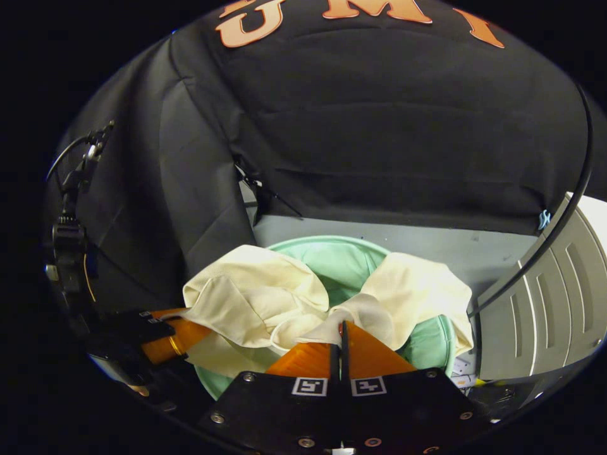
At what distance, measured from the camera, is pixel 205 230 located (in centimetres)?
73.6

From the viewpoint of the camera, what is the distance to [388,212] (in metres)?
0.893

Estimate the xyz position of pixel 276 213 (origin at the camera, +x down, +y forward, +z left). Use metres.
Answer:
(-0.084, 1.056, 0.142)

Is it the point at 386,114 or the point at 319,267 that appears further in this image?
the point at 386,114

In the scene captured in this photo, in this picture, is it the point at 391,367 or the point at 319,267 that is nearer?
the point at 391,367

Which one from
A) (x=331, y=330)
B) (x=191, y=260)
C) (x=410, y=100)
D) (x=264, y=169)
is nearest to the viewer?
(x=331, y=330)

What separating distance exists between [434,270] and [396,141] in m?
0.632

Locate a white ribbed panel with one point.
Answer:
(546, 303)

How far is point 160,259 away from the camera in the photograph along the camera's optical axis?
588mm

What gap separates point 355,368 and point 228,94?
3.429 feet

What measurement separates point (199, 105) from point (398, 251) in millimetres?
1146

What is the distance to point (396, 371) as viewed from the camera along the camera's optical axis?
6.6 cm

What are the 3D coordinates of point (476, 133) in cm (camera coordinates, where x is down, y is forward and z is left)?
(-41.5, 45.9, -61.6)

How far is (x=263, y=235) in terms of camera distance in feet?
3.230

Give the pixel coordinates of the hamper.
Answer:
[337, 259]

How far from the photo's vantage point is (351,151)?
0.743m

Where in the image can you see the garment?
(255, 294)

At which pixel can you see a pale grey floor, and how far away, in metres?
(470,249), 0.644 metres

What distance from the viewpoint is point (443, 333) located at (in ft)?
0.498

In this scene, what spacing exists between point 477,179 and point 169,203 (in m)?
1.228

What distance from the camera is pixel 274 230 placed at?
39.05 inches
